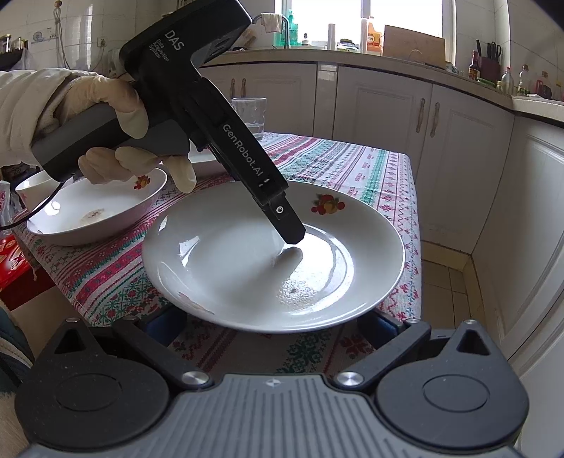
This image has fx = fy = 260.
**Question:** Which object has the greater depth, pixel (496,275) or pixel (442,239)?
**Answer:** Pixel (442,239).

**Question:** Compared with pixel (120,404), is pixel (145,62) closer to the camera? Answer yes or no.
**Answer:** No.

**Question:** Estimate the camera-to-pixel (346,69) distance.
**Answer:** 84.1 centimeters.

